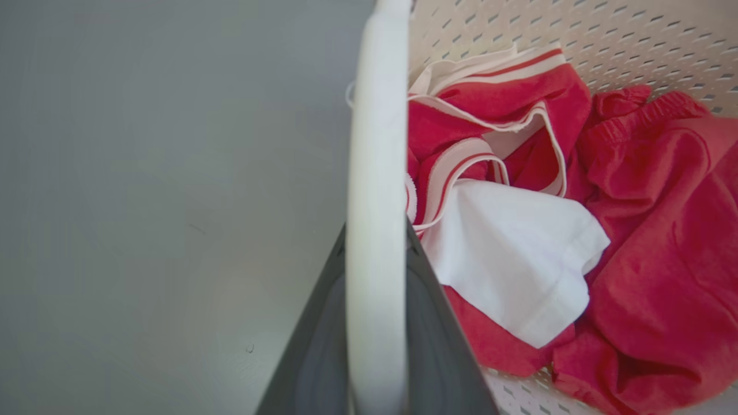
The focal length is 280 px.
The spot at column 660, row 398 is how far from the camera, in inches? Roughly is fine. Roughly 5 inches from the viewpoint.
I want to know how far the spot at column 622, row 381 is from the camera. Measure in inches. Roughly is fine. The depth is 5 inches.
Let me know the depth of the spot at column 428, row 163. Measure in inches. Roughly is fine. The spot at column 428, row 163 sits about 6 inches away.
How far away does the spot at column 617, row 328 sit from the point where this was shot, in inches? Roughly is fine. The spot at column 617, row 328 sits about 6 inches away.
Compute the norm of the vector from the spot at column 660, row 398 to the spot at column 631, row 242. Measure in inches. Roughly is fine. Somewhere around 3 inches.
